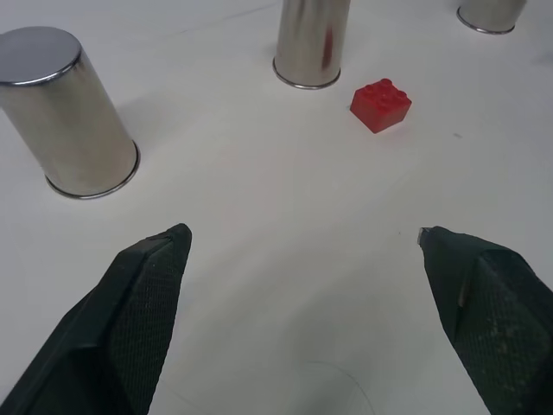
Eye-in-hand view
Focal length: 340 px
Input: depth from camera for the surface at [355, 376]
Use inches. Answer in a sentence.
Output: From where the picture was taken, the surface at [355, 376] is about 6.3 in away.
Input: 6 in — is the surface at [143, 290] closer than that to the camera?
Output: Yes
Input: Which is further into the scene, the surface at [486, 306] or the surface at [69, 148]? Answer in a sentence.
Output: Out of the surface at [486, 306] and the surface at [69, 148], the one further from the camera is the surface at [69, 148].
Input: is the surface at [160, 331] more distant from the lens than the surface at [345, 354]
Output: No
Input: Quick one: depth of the surface at [137, 356] (inches)? Answer in a sentence.
Output: Seen from the camera, the surface at [137, 356] lies at a depth of 2.6 in.
Input: How far is the surface at [143, 290] away from the surface at [69, 148] (inches)? Answer in a sentence.
Output: As the crow flies, the surface at [143, 290] to the surface at [69, 148] is 6.4 in.
